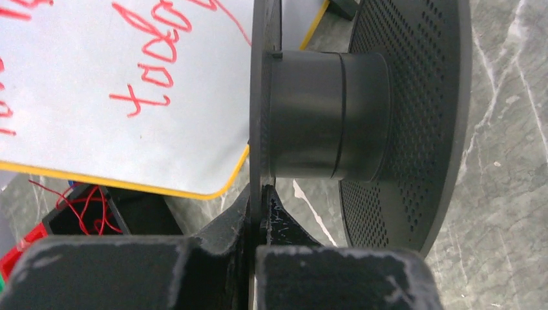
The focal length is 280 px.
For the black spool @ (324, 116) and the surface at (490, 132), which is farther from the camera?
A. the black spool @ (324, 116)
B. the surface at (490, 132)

B.

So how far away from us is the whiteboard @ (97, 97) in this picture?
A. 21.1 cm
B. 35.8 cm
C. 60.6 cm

A.

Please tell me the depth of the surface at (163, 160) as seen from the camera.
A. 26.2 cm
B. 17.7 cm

A.

